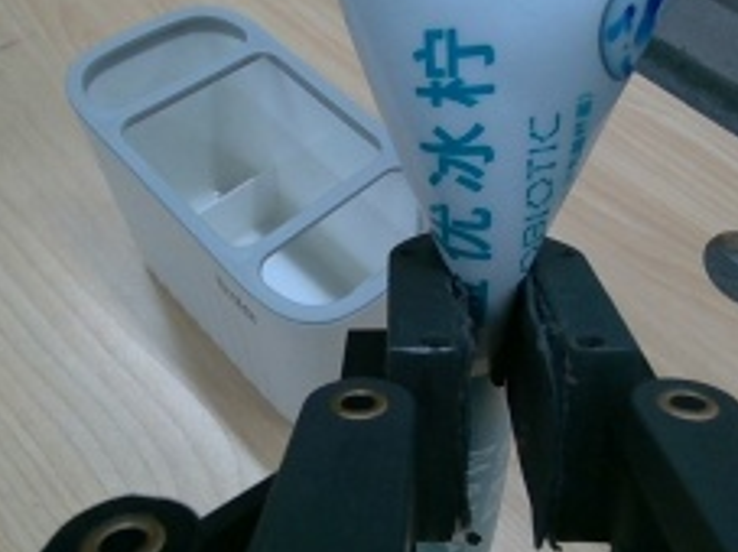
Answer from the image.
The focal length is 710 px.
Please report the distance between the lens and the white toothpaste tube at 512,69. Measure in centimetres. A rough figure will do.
6 centimetres.
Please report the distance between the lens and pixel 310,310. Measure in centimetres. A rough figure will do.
21 centimetres.
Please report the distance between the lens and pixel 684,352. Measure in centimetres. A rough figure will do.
34 centimetres.
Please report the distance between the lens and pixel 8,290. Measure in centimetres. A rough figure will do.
34 centimetres.
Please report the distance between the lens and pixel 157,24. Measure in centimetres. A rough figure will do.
28 centimetres.
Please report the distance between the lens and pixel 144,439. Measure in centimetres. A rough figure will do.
31 centimetres.
